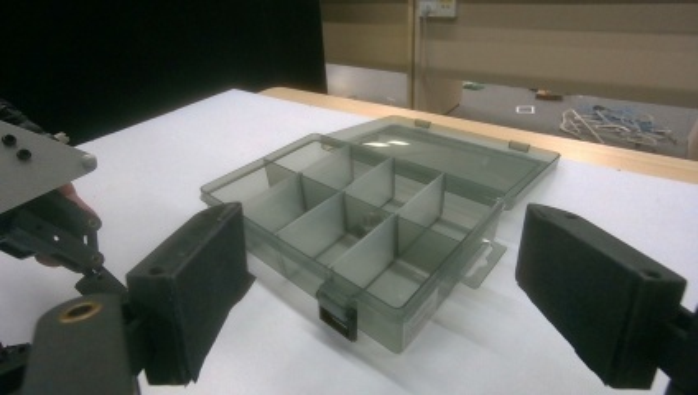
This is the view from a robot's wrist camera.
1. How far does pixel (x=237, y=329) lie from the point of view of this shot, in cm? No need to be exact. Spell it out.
Twenty-two centimetres.
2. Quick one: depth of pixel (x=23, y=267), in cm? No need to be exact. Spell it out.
Twenty-eight centimetres.
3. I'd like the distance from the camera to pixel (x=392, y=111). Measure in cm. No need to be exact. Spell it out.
Fifty-seven centimetres.
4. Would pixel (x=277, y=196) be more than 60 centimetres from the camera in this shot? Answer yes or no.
No.
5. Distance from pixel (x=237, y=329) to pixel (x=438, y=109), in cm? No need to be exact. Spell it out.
One hundred ninety-six centimetres.
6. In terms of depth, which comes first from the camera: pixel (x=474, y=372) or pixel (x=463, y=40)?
Pixel (x=474, y=372).
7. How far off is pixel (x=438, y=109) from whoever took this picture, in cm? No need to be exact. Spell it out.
Two hundred centimetres.
